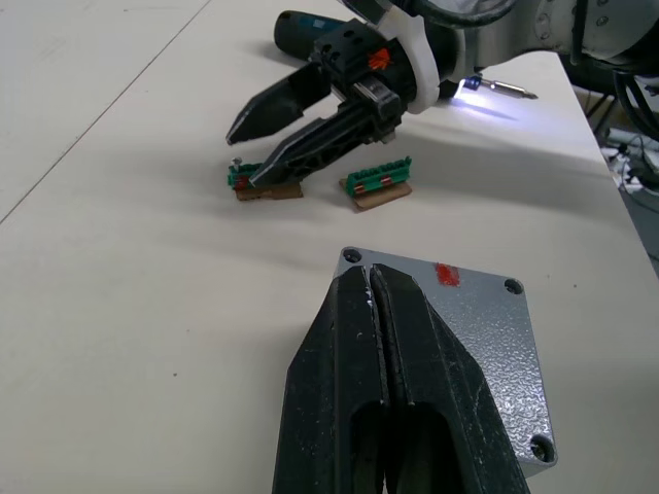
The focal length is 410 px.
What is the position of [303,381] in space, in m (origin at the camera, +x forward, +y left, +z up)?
(0.062, 0.004, -0.021)

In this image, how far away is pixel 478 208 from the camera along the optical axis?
253 millimetres

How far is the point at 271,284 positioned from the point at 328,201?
0.07m

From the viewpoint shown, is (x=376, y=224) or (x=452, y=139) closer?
(x=376, y=224)

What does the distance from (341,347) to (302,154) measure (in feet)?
0.51

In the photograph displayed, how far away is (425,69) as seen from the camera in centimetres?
20.2

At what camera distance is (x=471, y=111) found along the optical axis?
33.1 cm

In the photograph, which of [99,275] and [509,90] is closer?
[99,275]

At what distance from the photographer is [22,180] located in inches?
8.57

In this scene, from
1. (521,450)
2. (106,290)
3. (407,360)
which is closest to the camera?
(407,360)

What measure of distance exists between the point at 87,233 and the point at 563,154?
0.33m

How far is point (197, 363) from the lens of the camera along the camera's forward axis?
0.525 ft

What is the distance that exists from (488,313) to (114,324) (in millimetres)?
148

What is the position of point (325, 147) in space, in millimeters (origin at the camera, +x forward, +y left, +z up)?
(208, 3, 51)

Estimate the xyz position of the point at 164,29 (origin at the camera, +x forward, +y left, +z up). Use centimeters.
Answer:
(35.2, 14.7, 19.2)

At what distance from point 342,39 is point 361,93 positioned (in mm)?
36

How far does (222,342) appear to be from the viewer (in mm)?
168

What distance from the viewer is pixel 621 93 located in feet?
0.81

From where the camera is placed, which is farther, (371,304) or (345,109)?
(345,109)

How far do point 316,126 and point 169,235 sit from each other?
0.09m

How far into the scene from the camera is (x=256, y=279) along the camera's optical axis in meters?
0.19

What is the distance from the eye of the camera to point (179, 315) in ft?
0.57

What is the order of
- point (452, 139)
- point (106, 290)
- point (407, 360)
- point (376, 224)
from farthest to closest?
point (452, 139) > point (376, 224) > point (106, 290) > point (407, 360)
